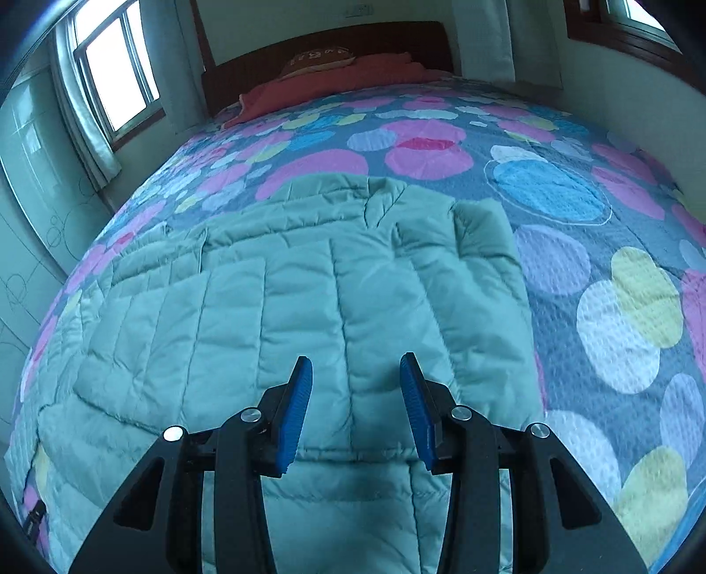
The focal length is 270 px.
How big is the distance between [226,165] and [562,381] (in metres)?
0.637

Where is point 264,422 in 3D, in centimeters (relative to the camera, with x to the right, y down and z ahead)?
(-2.9, 3.9, 7.4)

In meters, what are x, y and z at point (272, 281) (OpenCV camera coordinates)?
(-0.064, -0.011, 0.197)

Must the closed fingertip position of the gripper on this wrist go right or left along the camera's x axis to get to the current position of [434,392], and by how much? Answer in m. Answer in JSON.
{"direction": "right", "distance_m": 0.026}

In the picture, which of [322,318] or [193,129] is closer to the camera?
[322,318]

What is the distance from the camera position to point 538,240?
0.622ft

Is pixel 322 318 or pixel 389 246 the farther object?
pixel 389 246

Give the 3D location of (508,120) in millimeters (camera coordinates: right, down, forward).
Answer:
(311, -362, 406)

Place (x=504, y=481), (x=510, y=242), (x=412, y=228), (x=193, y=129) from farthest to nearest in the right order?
(x=193, y=129) → (x=412, y=228) → (x=510, y=242) → (x=504, y=481)

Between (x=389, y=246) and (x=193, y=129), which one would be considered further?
(x=193, y=129)

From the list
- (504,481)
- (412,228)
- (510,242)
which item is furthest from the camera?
(412,228)

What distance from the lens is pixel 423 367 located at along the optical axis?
130mm

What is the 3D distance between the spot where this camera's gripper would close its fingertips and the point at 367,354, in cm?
1.6

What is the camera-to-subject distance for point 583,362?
0.402 ft

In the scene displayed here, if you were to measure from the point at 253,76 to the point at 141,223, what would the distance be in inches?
51.73

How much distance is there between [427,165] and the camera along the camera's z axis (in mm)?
298

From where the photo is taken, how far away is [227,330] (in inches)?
6.97

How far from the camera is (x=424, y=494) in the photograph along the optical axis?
90mm

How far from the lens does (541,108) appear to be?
1.584 feet

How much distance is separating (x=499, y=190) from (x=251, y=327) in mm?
270

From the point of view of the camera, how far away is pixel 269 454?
6.5cm

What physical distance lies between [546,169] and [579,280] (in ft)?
0.652

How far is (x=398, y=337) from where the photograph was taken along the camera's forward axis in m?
0.146

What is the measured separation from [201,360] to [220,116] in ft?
5.200

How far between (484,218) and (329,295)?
0.121m

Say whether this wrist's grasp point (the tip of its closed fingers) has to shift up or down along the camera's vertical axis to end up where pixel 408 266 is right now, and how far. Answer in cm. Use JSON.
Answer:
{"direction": "up", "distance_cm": 5.6}

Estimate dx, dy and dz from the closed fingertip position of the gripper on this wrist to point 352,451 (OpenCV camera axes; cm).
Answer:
(-0.3, 3.4, -2.1)
